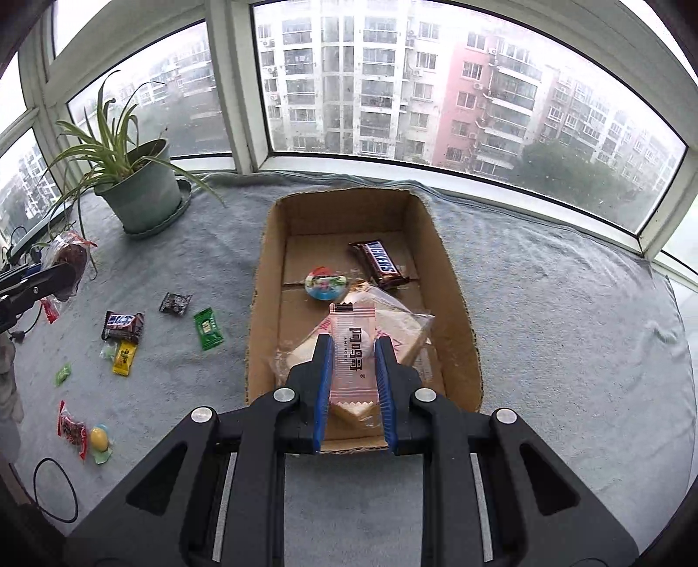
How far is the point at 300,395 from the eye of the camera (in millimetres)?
78

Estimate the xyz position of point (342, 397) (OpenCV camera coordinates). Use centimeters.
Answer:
(-0.4, 5.6, 11.4)

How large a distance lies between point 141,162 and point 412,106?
0.422m

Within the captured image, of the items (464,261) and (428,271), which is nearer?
(428,271)

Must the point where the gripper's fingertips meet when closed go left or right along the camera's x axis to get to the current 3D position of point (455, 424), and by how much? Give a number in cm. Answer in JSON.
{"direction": "right", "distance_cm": 2.8}

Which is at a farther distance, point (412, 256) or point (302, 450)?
point (412, 256)

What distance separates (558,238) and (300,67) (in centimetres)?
49.7

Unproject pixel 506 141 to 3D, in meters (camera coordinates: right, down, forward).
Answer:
(0.248, -0.214, 0.335)

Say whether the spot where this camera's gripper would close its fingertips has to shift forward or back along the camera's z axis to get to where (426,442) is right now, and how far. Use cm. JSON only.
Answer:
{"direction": "back", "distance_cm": 6.6}

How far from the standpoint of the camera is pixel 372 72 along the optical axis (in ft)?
0.996

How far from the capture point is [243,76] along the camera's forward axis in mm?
294

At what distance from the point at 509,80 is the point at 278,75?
13.60 inches

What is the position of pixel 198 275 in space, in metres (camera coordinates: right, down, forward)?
(-0.194, -0.001, 0.305)

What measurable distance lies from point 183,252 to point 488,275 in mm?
412

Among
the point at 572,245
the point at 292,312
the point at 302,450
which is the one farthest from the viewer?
the point at 572,245

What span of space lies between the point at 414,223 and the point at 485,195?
0.584 ft

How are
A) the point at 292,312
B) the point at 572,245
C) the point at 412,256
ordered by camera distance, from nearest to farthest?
the point at 292,312 < the point at 412,256 < the point at 572,245

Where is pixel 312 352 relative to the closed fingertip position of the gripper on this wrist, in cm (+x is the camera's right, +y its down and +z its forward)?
(-3.2, 2.6, 8.2)

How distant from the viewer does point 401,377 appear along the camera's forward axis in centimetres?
8.8

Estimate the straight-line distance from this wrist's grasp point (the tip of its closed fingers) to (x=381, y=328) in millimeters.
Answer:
89

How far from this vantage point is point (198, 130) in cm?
41.3

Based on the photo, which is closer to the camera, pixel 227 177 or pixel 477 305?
pixel 477 305

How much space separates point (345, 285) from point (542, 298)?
0.256 m

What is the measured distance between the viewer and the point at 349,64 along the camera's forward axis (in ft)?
0.980

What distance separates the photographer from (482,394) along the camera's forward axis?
0.164 metres

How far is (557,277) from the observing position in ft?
1.001

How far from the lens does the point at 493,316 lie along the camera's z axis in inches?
10.69
